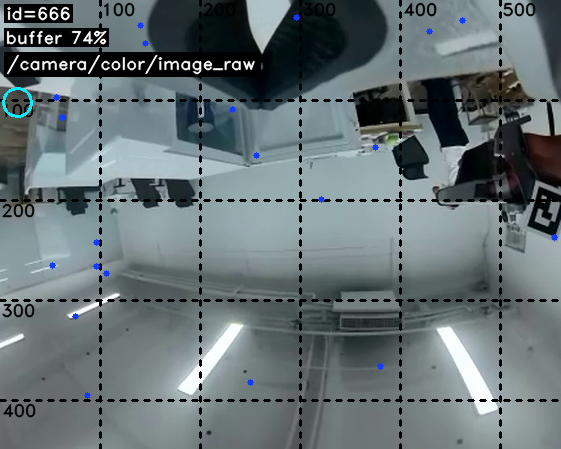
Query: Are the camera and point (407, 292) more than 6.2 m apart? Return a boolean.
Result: False
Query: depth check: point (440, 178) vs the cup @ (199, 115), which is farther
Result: point (440, 178)
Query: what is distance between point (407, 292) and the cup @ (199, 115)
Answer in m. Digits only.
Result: 4.06
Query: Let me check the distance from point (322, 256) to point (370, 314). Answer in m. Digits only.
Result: 1.25
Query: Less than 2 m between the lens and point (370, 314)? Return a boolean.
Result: False
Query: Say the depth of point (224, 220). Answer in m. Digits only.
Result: 3.90
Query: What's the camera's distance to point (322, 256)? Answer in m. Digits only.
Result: 3.51
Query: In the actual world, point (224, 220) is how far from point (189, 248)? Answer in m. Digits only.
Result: 1.21
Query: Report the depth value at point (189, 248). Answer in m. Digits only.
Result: 4.26
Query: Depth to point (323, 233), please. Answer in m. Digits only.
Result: 3.44
